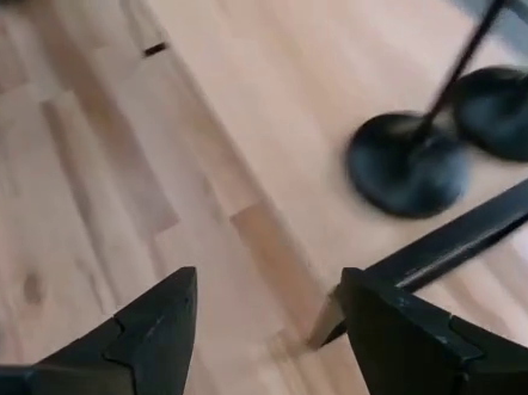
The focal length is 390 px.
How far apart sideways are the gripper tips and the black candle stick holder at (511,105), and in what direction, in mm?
From here, 145 mm right.
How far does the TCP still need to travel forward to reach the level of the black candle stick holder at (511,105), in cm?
13.2 cm or so.
